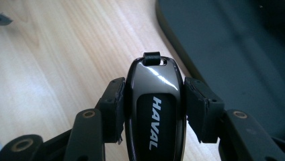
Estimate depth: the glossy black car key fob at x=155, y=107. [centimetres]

8.5 cm

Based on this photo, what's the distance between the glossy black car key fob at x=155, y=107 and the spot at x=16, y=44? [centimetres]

23.4 cm

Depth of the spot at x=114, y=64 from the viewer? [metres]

0.207 m

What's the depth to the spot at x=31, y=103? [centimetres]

19.8 cm

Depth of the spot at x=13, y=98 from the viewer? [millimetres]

198 mm

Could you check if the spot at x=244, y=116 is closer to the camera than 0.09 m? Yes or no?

yes

